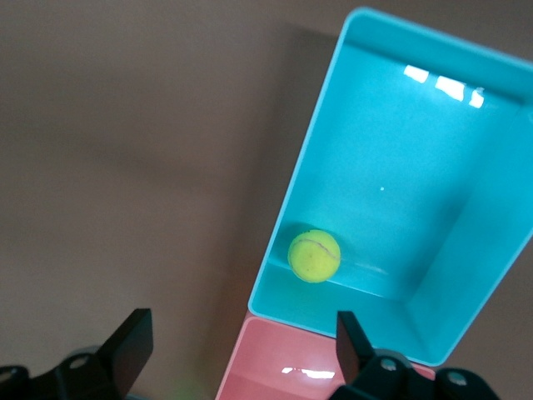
| closer object to fingertips the small fuzzy yellow-green tennis ball near (313, 250) vs the rectangular cyan-blue plastic bin near (413, 171) | the small fuzzy yellow-green tennis ball |
